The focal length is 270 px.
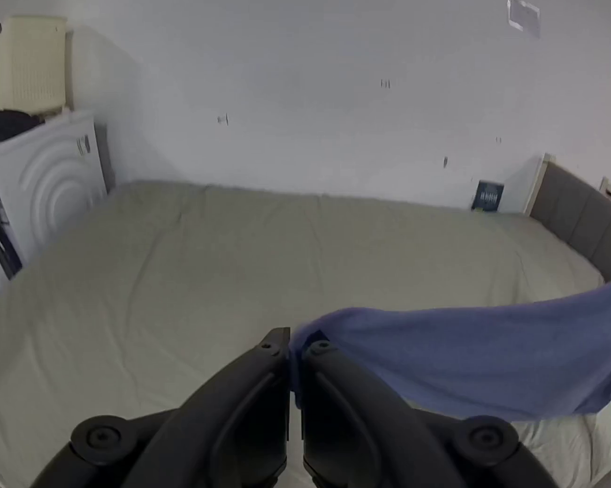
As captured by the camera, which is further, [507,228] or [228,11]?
[507,228]

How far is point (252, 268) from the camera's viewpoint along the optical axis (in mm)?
655

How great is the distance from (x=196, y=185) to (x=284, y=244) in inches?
21.95

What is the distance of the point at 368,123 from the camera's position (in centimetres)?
98.8

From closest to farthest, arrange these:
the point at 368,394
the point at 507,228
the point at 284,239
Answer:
the point at 368,394 < the point at 284,239 < the point at 507,228

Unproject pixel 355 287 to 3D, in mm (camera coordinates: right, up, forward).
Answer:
(120, -106, 631)

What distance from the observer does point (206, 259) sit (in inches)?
25.81

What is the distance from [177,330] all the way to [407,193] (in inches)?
42.12

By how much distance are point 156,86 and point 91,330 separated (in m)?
1.00

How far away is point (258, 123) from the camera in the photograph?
0.99 m

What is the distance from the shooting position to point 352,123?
993 millimetres

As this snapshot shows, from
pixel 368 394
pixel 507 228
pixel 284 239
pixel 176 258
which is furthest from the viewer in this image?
pixel 507 228

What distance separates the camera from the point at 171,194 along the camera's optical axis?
94.3 cm

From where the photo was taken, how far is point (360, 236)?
0.82 meters

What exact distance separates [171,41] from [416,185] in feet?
4.09

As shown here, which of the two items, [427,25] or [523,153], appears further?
[523,153]

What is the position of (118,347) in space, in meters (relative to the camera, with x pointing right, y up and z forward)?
(-0.353, -0.209, 0.408)

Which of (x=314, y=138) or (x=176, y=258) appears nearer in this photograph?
(x=176, y=258)

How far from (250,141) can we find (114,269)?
733 millimetres

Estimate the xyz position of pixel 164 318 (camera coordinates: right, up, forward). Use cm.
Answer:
(-28.4, -15.9, 48.8)

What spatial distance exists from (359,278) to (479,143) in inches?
36.45

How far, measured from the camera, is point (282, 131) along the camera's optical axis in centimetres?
101.3

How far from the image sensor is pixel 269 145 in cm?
104.5
